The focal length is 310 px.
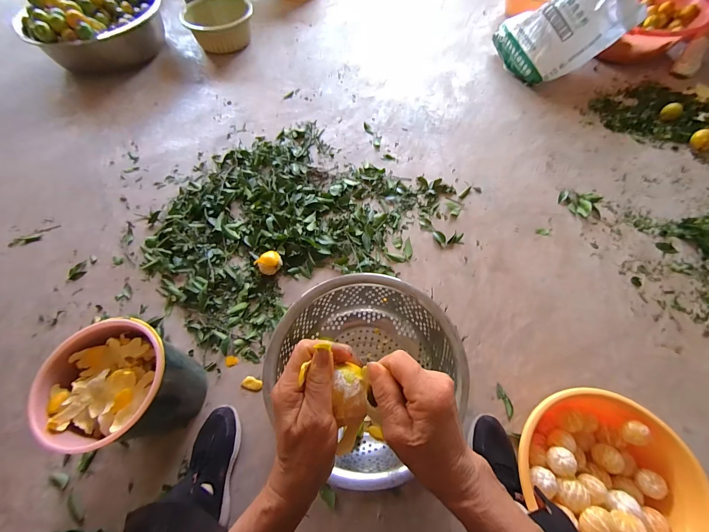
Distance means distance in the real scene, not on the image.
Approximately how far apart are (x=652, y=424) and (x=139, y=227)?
4.549 ft

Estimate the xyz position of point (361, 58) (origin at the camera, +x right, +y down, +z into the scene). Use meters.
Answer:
(0.032, -0.946, 1.391)

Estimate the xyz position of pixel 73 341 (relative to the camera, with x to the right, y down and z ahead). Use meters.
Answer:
(-0.526, 0.141, 0.572)

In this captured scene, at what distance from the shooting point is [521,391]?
2.426 ft

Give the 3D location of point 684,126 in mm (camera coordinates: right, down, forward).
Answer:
(1203, -509, 1114)

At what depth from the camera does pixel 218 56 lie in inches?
57.13

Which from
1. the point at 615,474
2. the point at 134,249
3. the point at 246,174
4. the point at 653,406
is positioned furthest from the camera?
the point at 246,174

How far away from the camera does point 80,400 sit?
55.6cm

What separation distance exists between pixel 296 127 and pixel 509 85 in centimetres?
90.2

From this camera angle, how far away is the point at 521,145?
110.2cm

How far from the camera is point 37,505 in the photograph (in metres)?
0.649

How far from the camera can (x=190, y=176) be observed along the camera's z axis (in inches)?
42.65

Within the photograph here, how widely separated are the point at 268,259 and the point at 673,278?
3.692 feet

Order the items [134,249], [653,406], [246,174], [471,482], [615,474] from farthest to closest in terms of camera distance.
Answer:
[246,174], [134,249], [653,406], [615,474], [471,482]

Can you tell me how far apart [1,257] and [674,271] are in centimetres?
195.2

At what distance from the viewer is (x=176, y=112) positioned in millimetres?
1253

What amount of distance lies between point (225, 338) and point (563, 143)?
4.227 feet

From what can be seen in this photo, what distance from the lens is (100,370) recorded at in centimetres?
59.7

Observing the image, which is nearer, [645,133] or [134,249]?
[134,249]

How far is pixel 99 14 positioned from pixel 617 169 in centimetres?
215.7

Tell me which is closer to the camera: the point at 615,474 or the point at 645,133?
the point at 615,474

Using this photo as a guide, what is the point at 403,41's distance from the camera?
1.443 m

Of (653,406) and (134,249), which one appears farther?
(134,249)
